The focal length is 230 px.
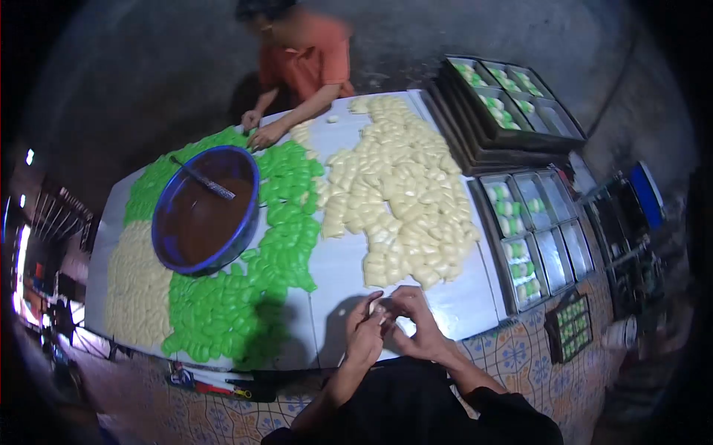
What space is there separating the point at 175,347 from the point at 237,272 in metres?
0.361

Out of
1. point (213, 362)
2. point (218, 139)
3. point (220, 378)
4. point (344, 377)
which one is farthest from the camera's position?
point (218, 139)

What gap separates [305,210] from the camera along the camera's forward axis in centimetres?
66.3

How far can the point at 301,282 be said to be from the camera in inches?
22.54

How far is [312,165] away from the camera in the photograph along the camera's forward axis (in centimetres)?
71.8

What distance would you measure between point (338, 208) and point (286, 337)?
38.3 cm

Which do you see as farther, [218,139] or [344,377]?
[218,139]

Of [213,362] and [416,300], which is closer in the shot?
[416,300]

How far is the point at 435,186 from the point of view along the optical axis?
0.677m

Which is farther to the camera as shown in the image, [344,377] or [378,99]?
[378,99]

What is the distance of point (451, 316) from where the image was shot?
52.0 centimetres

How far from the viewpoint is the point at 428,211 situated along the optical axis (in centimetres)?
63.8

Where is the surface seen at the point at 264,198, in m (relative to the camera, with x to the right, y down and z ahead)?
(-0.297, -0.083, 0.690)

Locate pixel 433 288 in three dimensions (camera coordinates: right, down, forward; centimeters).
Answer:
(20.1, 17.0, 55.9)

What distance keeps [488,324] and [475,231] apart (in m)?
0.271

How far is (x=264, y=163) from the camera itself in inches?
29.80

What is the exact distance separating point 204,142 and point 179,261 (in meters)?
0.620

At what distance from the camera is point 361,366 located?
1.070 feet

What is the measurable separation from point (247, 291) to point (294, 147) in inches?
20.00

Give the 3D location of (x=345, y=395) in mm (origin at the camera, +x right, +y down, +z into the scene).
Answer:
(-20, 296, 312)

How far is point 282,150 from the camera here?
0.763 m

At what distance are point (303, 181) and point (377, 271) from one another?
359mm

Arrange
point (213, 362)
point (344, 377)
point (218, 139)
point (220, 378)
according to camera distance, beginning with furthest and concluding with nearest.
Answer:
point (218, 139) > point (220, 378) > point (213, 362) > point (344, 377)
